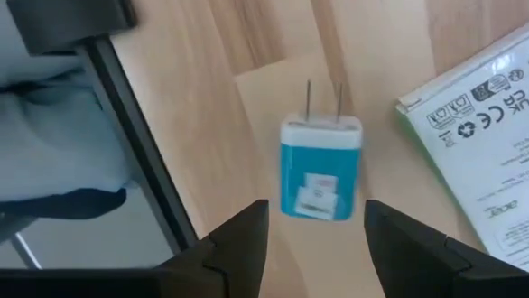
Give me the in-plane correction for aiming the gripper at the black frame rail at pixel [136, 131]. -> 9.0 centimeters to the left, 1.6 centimeters up.
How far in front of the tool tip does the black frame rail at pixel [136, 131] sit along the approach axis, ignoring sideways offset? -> Roughly 5.1 centimeters.
